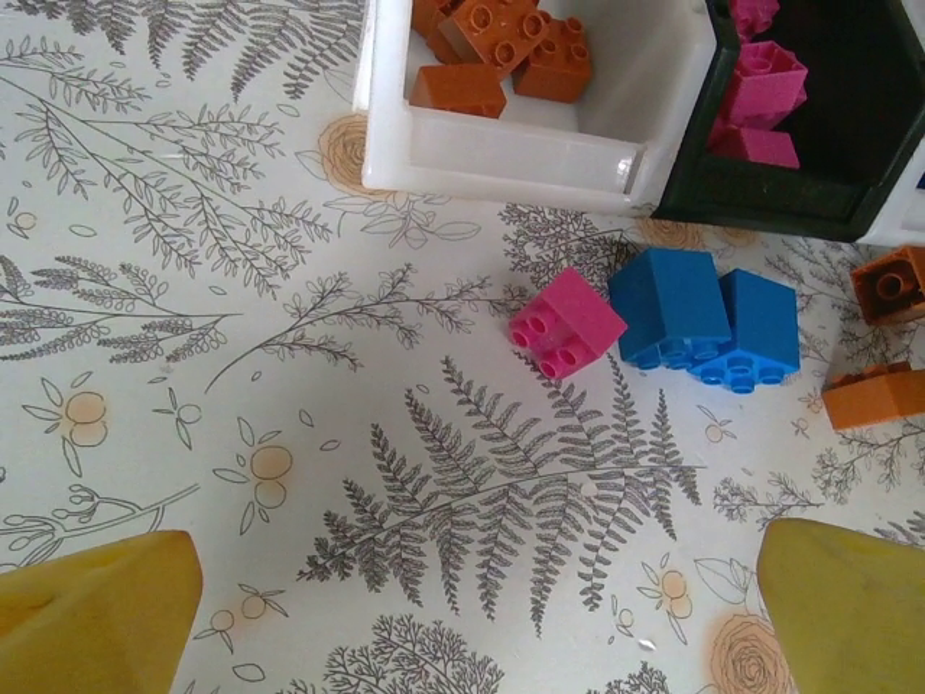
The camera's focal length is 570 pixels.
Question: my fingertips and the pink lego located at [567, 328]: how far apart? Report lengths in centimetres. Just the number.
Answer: 12.0

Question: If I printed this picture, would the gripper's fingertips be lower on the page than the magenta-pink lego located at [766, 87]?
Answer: yes

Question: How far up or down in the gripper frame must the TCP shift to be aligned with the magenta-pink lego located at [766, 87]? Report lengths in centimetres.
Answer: 6.8 up

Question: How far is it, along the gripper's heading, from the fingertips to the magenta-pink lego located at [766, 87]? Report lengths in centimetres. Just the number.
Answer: 21.1

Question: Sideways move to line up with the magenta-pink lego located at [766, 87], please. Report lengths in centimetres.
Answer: 13.4 right

